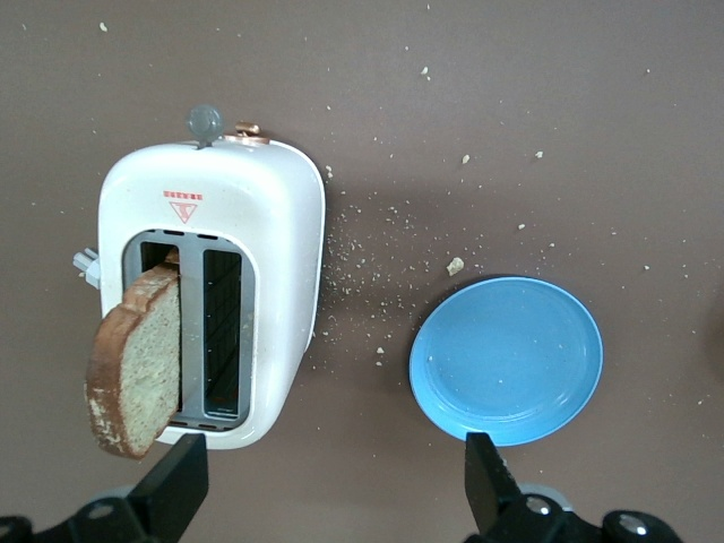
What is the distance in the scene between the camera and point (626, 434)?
1.656ft

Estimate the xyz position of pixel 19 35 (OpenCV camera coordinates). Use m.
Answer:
(-0.308, -0.214, 0.389)

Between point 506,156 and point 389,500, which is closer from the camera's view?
point 506,156

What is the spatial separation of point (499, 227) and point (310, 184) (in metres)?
0.193

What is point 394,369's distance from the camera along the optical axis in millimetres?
486

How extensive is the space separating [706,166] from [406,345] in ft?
1.095

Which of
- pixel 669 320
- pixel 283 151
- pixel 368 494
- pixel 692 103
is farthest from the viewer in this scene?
pixel 368 494

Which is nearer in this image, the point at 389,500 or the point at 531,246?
the point at 531,246

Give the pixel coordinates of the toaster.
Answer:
(209, 290)

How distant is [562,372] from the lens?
470mm

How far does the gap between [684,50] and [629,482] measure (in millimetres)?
472

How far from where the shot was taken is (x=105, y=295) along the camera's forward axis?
29.3 centimetres

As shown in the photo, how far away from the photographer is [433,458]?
1.719 ft

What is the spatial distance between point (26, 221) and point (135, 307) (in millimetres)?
295

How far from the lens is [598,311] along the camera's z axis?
45.6 cm

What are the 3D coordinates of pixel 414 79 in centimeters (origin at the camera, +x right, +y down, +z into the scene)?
(4.4, -17.6, 39.1)

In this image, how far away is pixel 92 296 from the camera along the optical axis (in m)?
0.468

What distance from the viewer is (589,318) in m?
0.432
